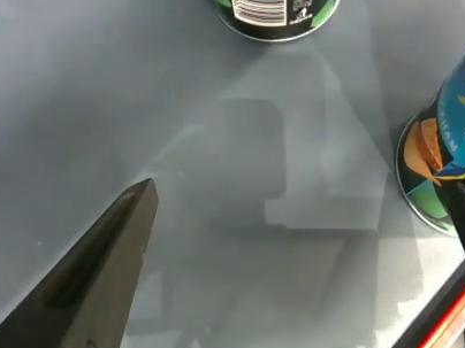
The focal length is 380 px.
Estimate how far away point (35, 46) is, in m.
0.198
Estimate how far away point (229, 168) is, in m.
0.179
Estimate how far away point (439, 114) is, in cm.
13.3
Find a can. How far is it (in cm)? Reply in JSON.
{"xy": [273, 20], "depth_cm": 17.0}
